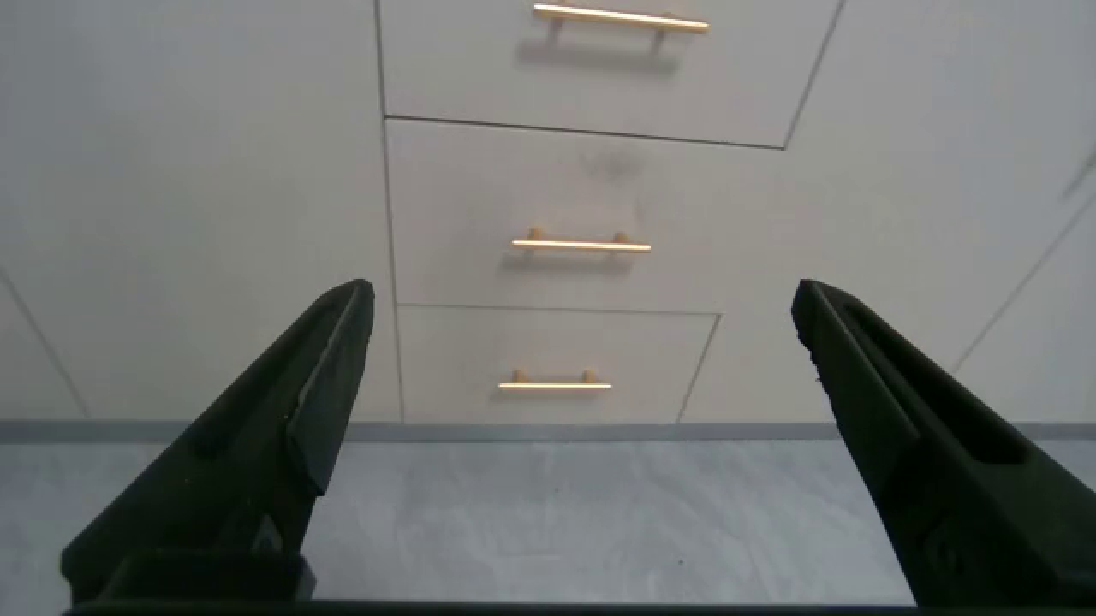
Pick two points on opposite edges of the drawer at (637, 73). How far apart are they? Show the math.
True size: about 41.1 cm
Edges: (386, 73), (809, 73)
Size in the image = 809 - 386 = 423 px
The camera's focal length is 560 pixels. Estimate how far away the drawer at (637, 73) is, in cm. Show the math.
Depth = focal length * true size / size in the image = 560 * 41.1 / 423 = 54.4 cm
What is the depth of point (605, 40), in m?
0.515
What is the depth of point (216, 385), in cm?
75.0
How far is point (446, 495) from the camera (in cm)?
80.1
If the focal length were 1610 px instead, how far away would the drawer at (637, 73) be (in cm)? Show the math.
Depth = focal length * true size / size in the image = 1610 * 41.1 / 423 = 156.4 cm
